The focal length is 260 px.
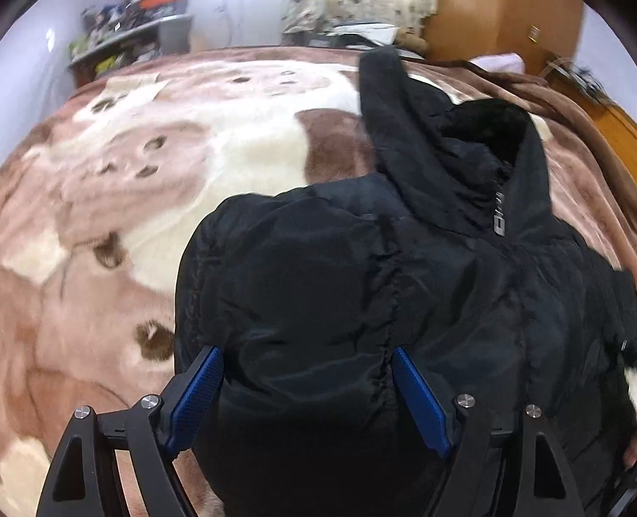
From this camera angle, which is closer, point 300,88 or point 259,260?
point 259,260

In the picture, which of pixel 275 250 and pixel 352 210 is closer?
pixel 275 250

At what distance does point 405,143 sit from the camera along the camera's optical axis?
0.203 m

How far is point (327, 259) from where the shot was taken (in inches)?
4.51

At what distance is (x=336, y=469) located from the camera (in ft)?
0.287

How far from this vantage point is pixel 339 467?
88mm

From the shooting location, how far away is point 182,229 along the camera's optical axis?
0.680ft

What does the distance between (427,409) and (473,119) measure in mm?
349

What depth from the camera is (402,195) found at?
0.656 ft

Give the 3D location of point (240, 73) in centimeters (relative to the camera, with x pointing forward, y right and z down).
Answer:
(48.6, -17.8, -44.3)

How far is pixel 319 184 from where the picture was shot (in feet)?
0.708

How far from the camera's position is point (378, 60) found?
20.9 centimetres

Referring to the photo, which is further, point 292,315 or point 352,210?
point 352,210

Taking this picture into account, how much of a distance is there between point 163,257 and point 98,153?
10.76 inches

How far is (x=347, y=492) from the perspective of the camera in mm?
84

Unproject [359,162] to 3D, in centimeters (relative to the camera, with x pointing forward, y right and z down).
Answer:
(27.3, 4.5, -10.6)

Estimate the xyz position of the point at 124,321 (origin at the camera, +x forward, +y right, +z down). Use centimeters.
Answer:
(15.9, -15.1, 4.7)

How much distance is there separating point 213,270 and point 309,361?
0.196 feet

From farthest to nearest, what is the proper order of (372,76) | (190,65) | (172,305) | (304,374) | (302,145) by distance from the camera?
(190,65), (302,145), (372,76), (172,305), (304,374)

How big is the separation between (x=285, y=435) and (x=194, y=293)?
0.251 feet

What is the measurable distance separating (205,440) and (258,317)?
2.66 inches

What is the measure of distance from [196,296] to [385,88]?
24.1cm

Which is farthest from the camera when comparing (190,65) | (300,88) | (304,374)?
(190,65)
